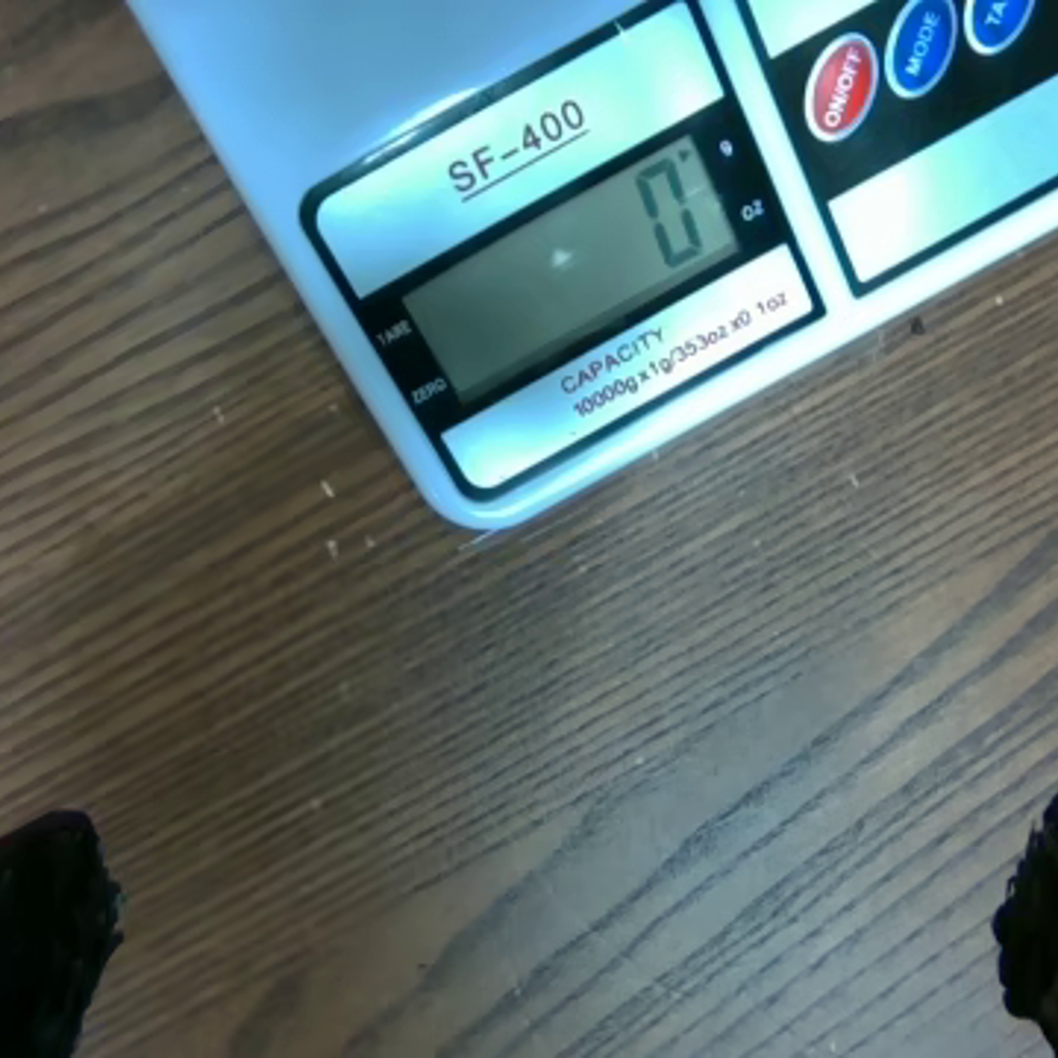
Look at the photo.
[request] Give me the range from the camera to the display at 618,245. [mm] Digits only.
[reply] 150
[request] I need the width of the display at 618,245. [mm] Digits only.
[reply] 19
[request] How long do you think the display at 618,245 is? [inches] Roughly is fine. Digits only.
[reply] 2
